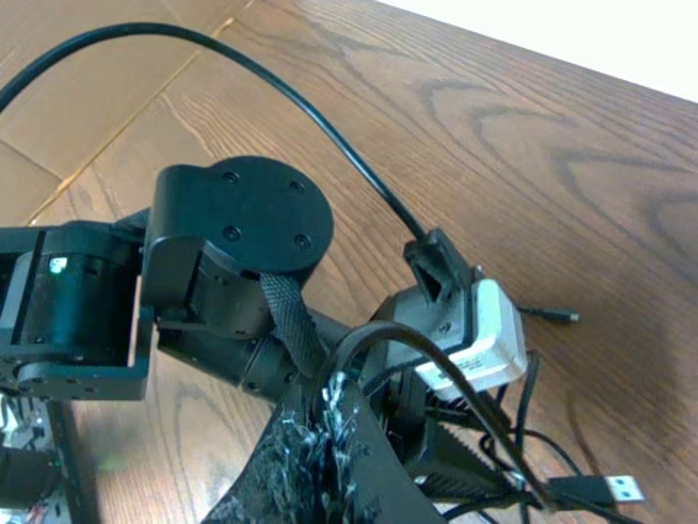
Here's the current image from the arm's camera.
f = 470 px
dist point (393,291) to point (636,350)? Answer in a sentence. Answer: The 3D distance between point (393,291) and point (636,350) comes to 209 mm.
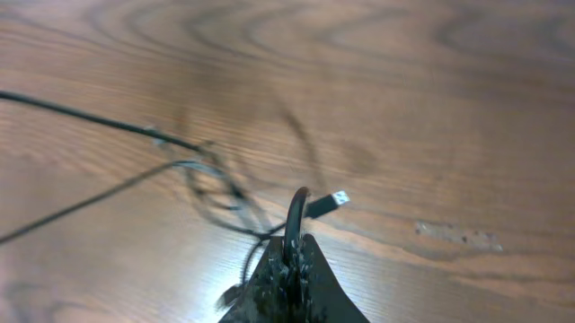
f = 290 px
dist point (336,97) to point (508,74)? Answer in a sentence. Answer: The 3D distance between point (336,97) and point (508,74) comes to 179 mm.
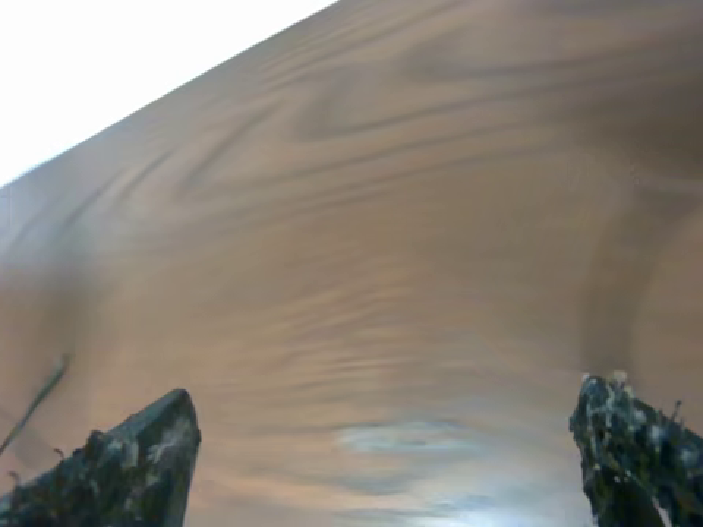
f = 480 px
dist point (194,261) to point (694,283)? Answer in a sentence. Answer: The 3D distance between point (194,261) and point (694,283) comes to 337 mm.
